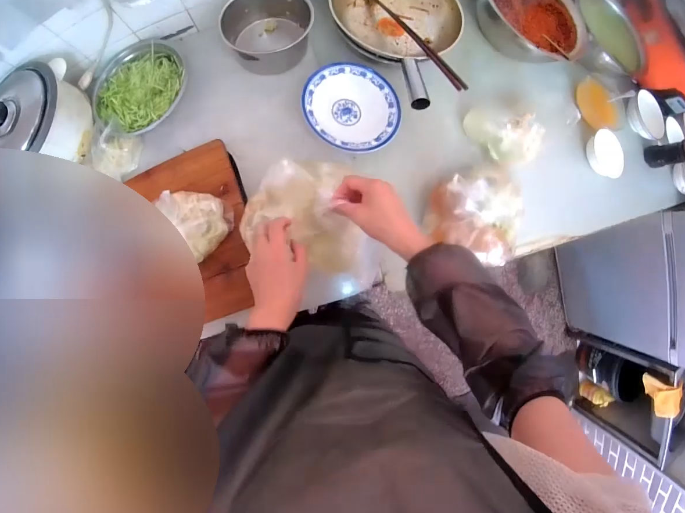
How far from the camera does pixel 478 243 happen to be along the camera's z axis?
561 millimetres

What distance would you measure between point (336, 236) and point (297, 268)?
0.131 metres

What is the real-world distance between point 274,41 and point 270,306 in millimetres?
526

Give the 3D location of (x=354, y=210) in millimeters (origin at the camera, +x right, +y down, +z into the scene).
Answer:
(16, -59, 451)

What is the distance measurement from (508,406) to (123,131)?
2.360 ft

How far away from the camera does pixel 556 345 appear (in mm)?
1474

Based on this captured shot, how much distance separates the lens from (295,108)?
57.6 cm

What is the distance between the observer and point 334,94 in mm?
599

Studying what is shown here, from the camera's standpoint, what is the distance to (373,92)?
59.2cm

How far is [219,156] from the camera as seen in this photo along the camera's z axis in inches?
22.85

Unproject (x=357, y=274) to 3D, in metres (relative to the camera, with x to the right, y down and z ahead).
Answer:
(0.025, 0.029, 0.590)

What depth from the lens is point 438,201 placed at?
59.2 cm

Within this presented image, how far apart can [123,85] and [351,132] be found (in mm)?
446

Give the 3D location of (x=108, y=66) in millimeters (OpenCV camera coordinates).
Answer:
(-441, -383, 510)

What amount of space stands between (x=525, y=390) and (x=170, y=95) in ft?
2.326

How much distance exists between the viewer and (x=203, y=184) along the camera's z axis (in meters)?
0.568

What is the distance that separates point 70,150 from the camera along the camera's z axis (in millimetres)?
467
